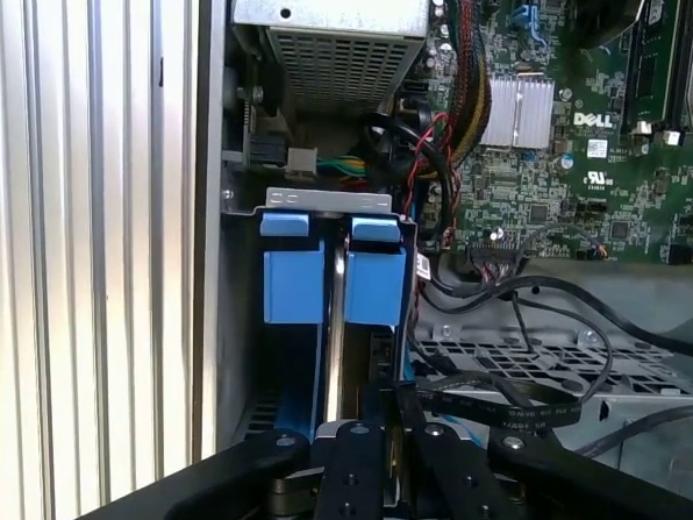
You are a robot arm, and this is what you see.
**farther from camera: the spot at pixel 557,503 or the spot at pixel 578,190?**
the spot at pixel 578,190

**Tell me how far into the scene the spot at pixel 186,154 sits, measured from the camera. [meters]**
0.307 metres

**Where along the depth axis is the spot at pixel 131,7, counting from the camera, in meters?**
0.294 metres

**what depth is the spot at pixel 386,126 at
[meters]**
0.235 metres

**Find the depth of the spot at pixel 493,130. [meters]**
0.294 metres

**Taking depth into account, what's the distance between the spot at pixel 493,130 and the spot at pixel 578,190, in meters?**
0.072 metres

